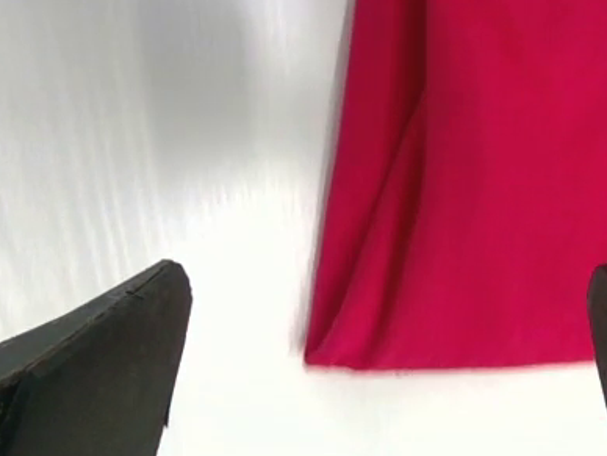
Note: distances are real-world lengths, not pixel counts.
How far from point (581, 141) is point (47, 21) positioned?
17.0cm

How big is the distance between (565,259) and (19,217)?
18.2 cm

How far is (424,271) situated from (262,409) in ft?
0.25

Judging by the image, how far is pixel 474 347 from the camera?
0.825 ft

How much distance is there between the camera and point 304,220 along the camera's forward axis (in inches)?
8.75

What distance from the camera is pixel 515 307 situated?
0.811ft

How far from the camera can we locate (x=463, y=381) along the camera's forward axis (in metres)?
0.26

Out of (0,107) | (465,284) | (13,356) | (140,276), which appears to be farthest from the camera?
(465,284)

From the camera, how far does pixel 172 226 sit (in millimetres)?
215

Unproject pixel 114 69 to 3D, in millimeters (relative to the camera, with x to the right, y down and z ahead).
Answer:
(-51, -44, 194)

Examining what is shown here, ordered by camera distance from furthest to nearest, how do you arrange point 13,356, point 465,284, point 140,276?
point 465,284
point 140,276
point 13,356

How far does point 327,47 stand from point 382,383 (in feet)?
0.41

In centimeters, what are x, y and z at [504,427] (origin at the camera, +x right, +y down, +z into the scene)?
(8.4, 8.3, 27.7)

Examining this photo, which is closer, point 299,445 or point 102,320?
point 102,320

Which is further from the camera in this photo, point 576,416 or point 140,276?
point 576,416

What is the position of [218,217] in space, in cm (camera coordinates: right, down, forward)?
(-2.5, -0.4, 21.6)

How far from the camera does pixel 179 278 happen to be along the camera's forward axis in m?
0.15

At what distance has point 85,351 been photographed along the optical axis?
0.10m

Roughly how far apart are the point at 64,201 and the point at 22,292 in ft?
0.10

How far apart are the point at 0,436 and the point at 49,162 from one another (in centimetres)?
12.9

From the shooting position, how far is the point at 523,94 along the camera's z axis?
0.21m

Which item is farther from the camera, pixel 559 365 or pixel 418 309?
pixel 559 365

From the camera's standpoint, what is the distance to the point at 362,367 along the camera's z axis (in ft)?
0.81
